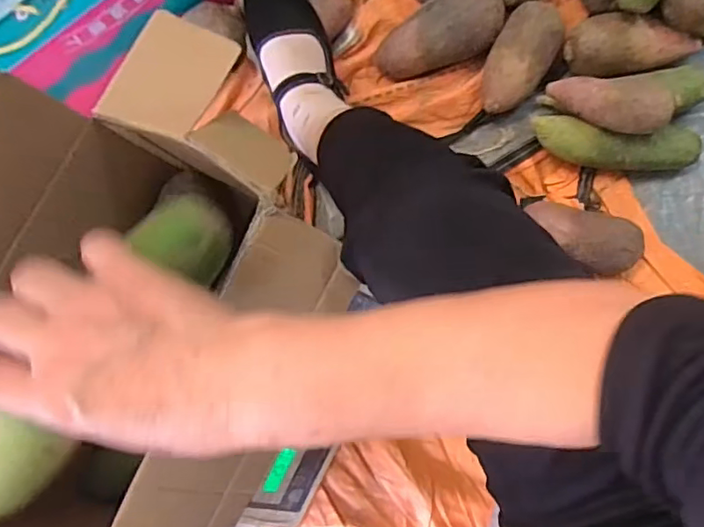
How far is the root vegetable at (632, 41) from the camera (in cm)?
67.5
